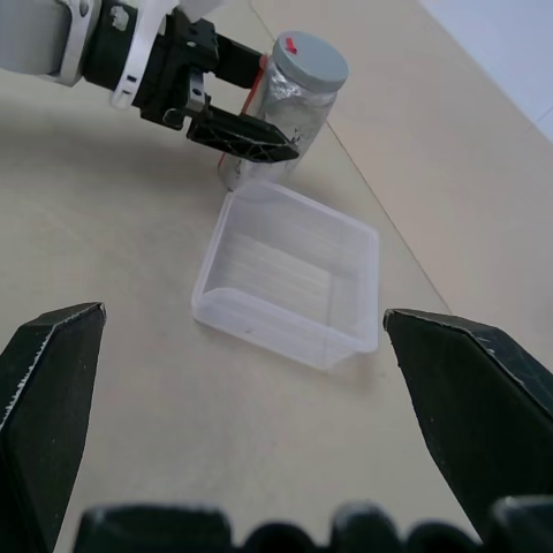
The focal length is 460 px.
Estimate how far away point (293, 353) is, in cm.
27.5
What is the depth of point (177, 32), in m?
0.259
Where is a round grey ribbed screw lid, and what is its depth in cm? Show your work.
Position in the image: (305, 58)
Edge pixels: (278, 40), (342, 83)
Apparent size = √((342 − 278)² + (83 − 40)²) = 77 px
Real size ≈ 4.8 cm
Depth = focal length × real size / apparent size = 460 × 4.8 / 77 = 28.7 cm
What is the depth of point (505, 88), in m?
0.650
